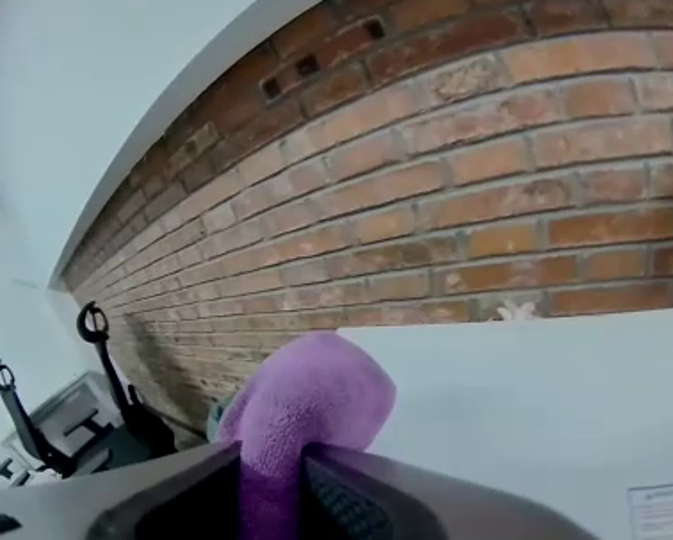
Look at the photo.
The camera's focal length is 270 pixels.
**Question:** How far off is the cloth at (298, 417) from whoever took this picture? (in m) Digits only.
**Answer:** 0.094

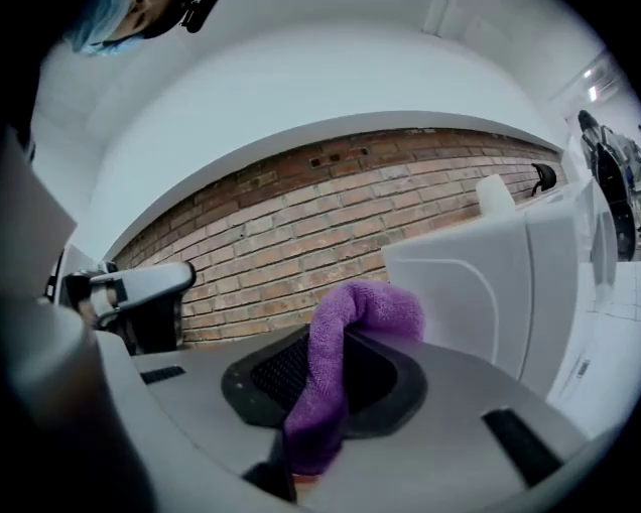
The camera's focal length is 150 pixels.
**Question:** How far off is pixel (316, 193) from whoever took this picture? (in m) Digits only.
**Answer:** 0.520

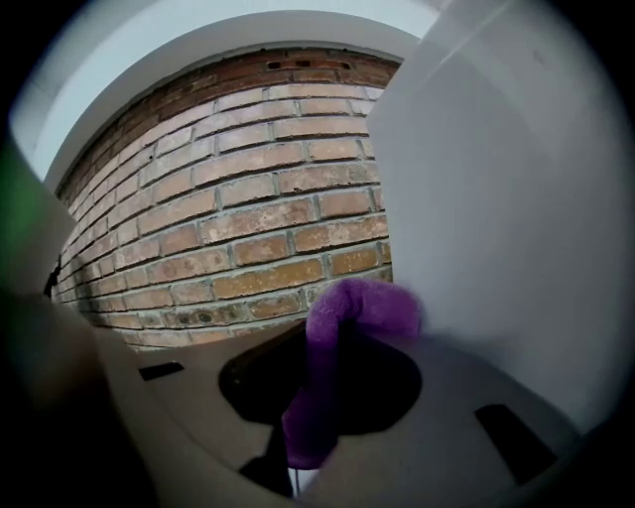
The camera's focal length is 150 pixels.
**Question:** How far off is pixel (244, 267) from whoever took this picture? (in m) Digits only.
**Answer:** 0.276

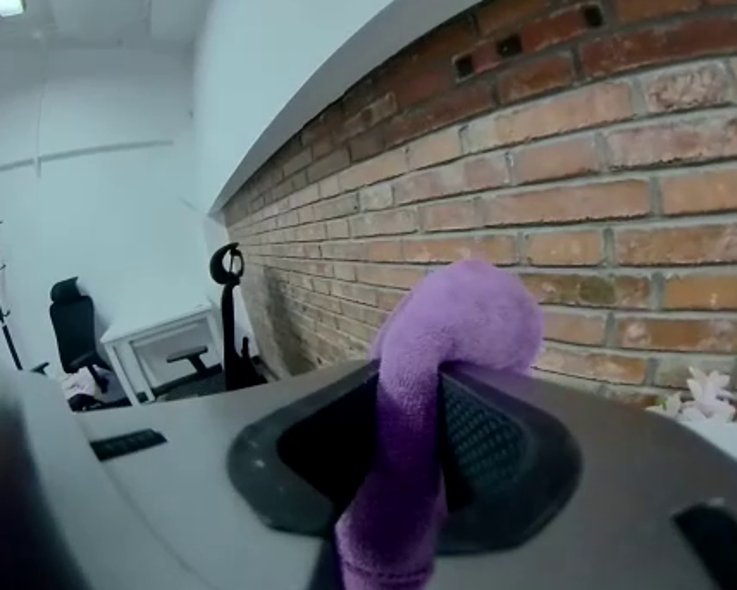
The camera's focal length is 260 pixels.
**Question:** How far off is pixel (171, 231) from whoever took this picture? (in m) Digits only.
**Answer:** 1.965

